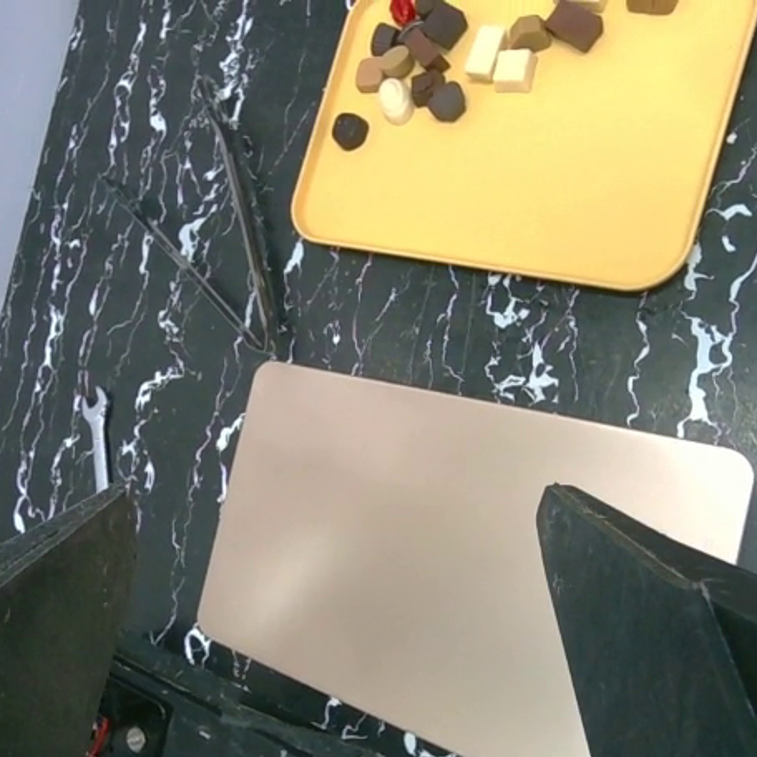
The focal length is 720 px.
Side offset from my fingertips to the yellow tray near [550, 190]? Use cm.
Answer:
14.5cm to the right to line up with the yellow tray near [550, 190].
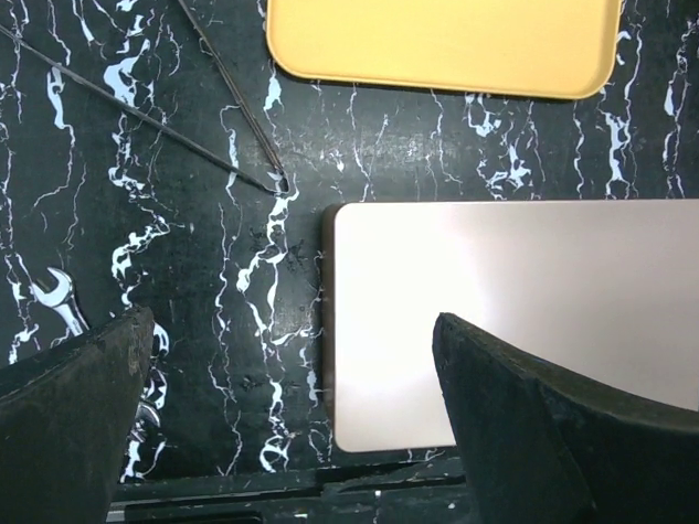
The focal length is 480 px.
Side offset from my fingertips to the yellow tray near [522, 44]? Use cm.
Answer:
20.1cm to the right to line up with the yellow tray near [522, 44].
